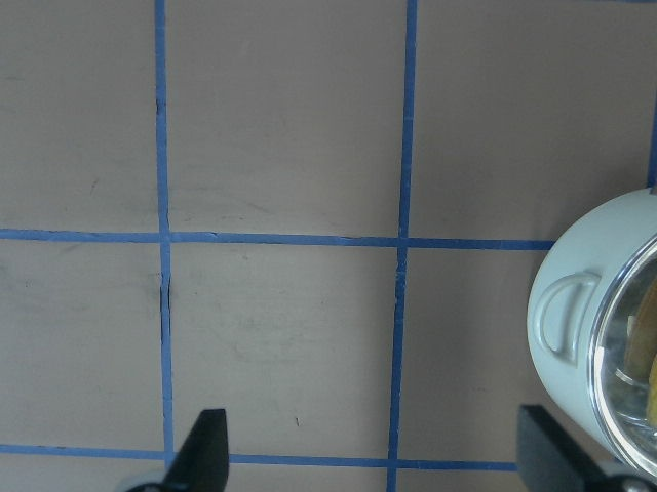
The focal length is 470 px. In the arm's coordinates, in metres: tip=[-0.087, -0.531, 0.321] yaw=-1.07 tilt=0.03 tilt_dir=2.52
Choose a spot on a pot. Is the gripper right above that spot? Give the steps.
Pot: pixel (591, 312)
Spot straight below the gripper: (353, 266)
Offset right in the picture ~ 0.170 m
Offset up in the picture ~ -0.013 m
Picture right, in the arm's axes = (cos(yaw), sin(yaw)) = (cos(-1.07), sin(-1.07)) = (0.480, -0.877)
Picture up, in the arm's axes = (-sin(yaw), cos(yaw)) = (0.877, 0.480)
Move = offset right * picture right + offset up * picture up = 0.170 * (0.480, -0.877) + (-0.013) * (0.877, 0.480) = (0.070, -0.155) m
Goal = tip + move = (-0.087, -0.531) + (0.070, -0.155) = (-0.017, -0.686) m
Distance to move = sqrt(0.070**2 + (-0.155)**2) = 0.170 m
Lined up (within 0.02 m)? 0.170 >= 0.02, so no
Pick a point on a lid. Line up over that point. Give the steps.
Lid: pixel (626, 417)
Spot straight below the gripper: (353, 266)
Offset right in the picture ~ 0.211 m
Offset up in the picture ~ -0.103 m
Picture right, in the arm's axes = (cos(yaw), sin(yaw)) = (cos(-1.07), sin(-1.07)) = (0.480, -0.877)
Picture up, in the arm's axes = (-sin(yaw), cos(yaw)) = (0.877, 0.480)
Move = offset right * picture right + offset up * picture up = 0.211 * (0.480, -0.877) + (-0.103) * (0.877, 0.480) = (0.011, -0.234) m
Goal = tip + move = (-0.087, -0.531) + (0.011, -0.234) = (-0.076, -0.765) m
Distance to move = sqrt(0.011**2 + (-0.234)**2) = 0.234 m
Lined up already (within 0.02 m)? 0.234 >= 0.02, so no
